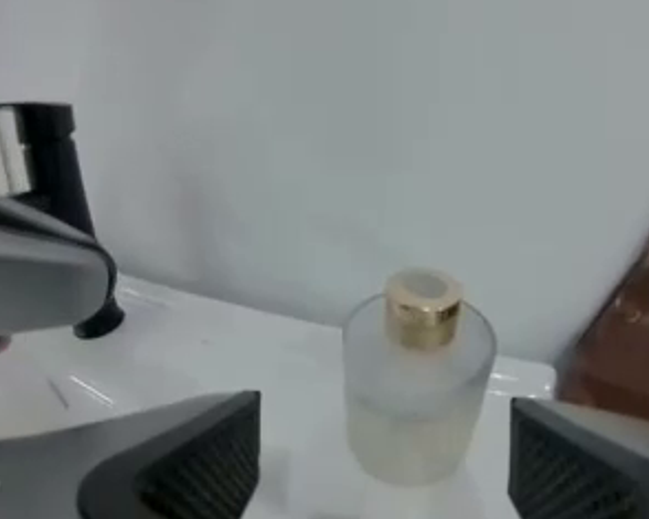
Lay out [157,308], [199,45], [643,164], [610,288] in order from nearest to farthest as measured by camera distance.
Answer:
[643,164]
[610,288]
[199,45]
[157,308]

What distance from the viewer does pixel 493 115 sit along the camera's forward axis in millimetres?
164

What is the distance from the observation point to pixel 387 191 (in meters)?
0.209

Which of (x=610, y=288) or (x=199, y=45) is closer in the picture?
(x=610, y=288)

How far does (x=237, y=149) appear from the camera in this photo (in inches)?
9.65

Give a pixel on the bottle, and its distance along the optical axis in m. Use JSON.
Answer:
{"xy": [418, 374], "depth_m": 0.130}

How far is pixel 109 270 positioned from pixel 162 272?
25.1cm

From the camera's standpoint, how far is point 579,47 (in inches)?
5.00

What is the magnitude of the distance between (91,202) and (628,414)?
50.6cm

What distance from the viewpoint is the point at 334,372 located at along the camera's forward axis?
0.700 feet

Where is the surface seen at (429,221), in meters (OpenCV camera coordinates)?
(0.067, -0.024, 0.205)

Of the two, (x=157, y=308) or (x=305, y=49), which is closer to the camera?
(x=305, y=49)

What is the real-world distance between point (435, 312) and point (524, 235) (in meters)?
0.106

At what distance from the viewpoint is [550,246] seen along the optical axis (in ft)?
0.578

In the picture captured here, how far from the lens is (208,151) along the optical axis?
0.844ft

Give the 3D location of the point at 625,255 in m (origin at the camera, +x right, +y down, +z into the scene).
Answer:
(0.183, 0.000, 0.155)

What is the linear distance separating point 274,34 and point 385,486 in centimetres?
27.4

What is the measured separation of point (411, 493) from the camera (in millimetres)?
140
